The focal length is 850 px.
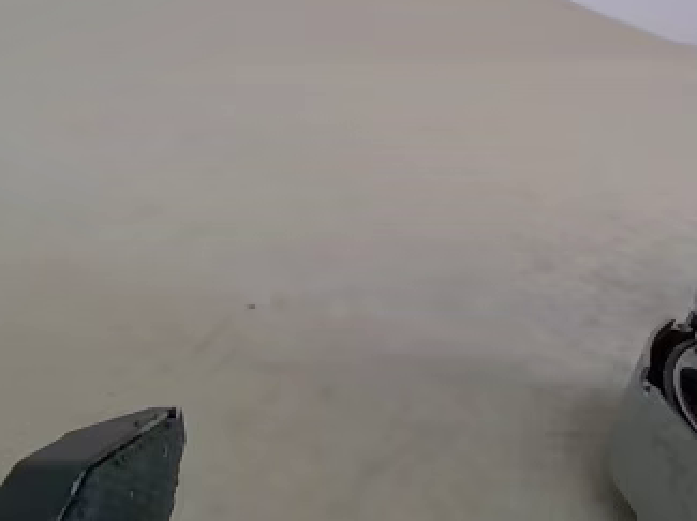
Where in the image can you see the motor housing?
[693,485]

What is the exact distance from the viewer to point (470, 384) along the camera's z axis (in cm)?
21.6

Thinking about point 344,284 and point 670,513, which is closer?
point 670,513

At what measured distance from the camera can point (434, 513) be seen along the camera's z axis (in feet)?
0.553

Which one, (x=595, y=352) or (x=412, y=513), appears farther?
(x=595, y=352)

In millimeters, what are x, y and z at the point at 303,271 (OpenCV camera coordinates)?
(-13, 4, 254)

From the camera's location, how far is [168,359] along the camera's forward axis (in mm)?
202

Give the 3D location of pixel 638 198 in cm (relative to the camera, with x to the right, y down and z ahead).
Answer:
(12.7, -2.7, 37.1)

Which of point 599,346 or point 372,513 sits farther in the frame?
point 599,346

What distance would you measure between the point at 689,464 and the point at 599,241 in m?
0.175

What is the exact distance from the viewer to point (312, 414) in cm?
19.2

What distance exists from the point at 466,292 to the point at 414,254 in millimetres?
26

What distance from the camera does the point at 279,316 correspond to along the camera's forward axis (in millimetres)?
229

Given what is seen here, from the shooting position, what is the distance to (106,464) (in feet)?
0.255

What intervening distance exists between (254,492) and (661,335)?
92 mm

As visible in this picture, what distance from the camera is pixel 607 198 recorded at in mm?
364

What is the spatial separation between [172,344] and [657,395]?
11.3 cm

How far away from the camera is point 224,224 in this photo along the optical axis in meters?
0.271
